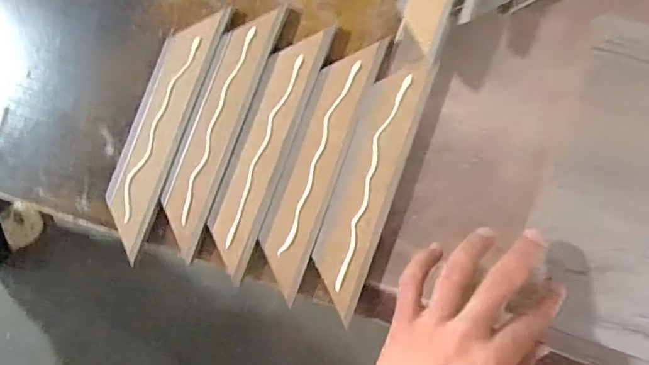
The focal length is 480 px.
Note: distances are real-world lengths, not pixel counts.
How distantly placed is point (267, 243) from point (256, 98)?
0.393ft

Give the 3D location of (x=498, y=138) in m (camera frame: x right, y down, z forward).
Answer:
(0.134, -0.034, 0.368)

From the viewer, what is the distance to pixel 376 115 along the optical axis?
1.239 feet

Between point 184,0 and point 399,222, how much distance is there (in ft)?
0.859

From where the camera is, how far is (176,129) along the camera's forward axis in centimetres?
39.8

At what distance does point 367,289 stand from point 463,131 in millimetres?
146

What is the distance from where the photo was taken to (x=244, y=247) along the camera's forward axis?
0.387 meters

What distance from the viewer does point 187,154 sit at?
39.7 centimetres

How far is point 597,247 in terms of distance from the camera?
0.347 meters

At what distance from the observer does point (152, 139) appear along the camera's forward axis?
15.68 inches

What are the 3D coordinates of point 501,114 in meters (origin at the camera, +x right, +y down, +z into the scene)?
(0.137, -0.053, 0.369)

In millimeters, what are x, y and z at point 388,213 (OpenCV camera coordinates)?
(51, 24, 376)

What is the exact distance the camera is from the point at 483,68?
375 mm

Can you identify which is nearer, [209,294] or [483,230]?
[483,230]

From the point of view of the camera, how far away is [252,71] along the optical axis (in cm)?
39.4

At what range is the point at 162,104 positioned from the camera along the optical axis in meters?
0.400

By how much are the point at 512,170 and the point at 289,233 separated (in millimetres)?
180

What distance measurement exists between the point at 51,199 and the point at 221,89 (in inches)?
6.99

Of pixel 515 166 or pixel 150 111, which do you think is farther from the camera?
pixel 150 111

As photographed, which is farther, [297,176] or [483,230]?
[297,176]

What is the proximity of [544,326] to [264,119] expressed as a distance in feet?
0.839
